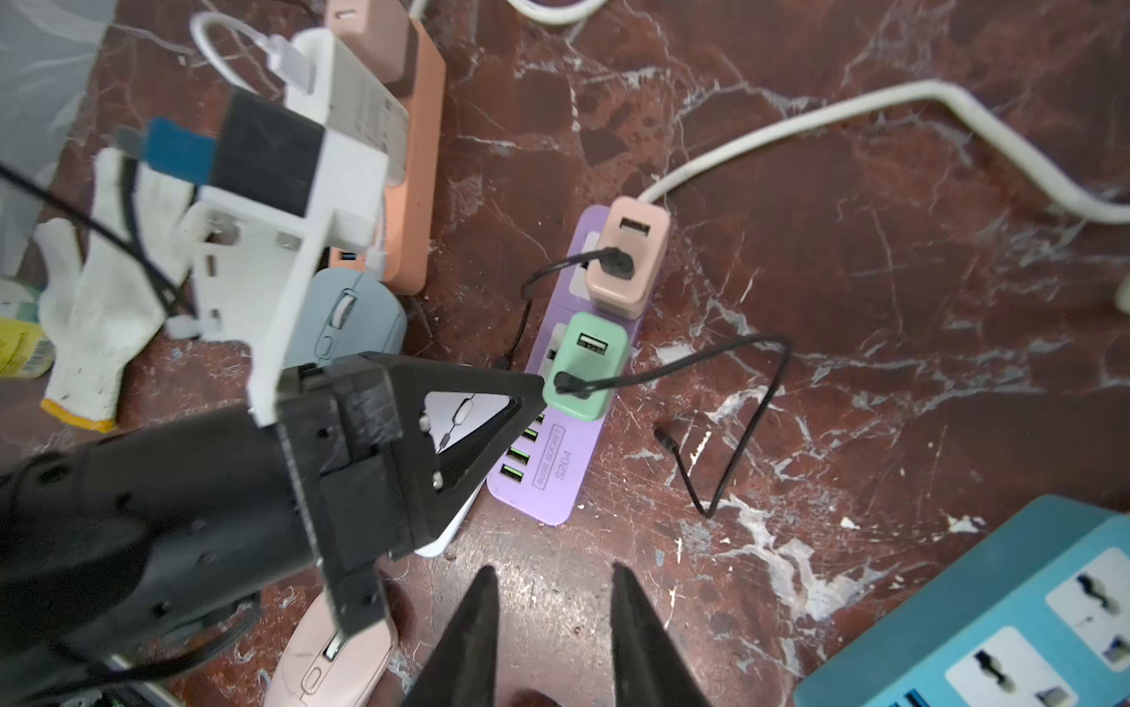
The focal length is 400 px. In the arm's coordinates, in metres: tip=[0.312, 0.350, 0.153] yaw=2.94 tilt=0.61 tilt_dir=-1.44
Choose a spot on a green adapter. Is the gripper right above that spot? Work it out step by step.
Green adapter: pixel (590, 357)
Where the gripper would land: (607, 477)
Offset right in the picture ≈ 0.000 m
Offset up in the picture ≈ 0.058 m
Picture right, in the arm's axes = (cos(yaw), sin(yaw)) = (cos(2.94), sin(2.94)) = (-0.980, 0.200)
Picture up, in the arm's axes = (-sin(yaw), cos(yaw)) = (-0.200, -0.980)
Move = offset right * picture right + offset up * picture up = 0.000 * (-0.980, 0.200) + 0.058 * (-0.200, -0.980) = (-0.012, -0.057) m
New position = tip + move = (0.312, 0.350) + (-0.012, -0.057) = (0.300, 0.293) m
Distance to move = sqrt((-0.012)^2 + (-0.057)^2) = 0.058 m
Lined up (within 0.02 m)? 0.058 >= 0.02, so no
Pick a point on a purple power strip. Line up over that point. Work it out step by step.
Purple power strip: pixel (562, 448)
Where the gripper would land: (607, 477)
Offset right in the picture ≈ -0.020 m
Offset up in the picture ≈ 0.018 m
Picture right, in the arm's axes = (cos(yaw), sin(yaw)) = (cos(2.94), sin(2.94)) = (-0.980, 0.200)
Picture up, in the arm's axes = (-sin(yaw), cos(yaw)) = (-0.200, -0.980)
Move = offset right * picture right + offset up * picture up = -0.020 * (-0.980, 0.200) + 0.018 * (-0.200, -0.980) = (0.016, -0.022) m
New position = tip + move = (0.312, 0.350) + (0.016, -0.022) = (0.328, 0.328) m
Distance to move = sqrt(0.016^2 + (-0.022)^2) = 0.027 m
Lined up before moving (within 0.02 m)? 0.027 >= 0.02, so no
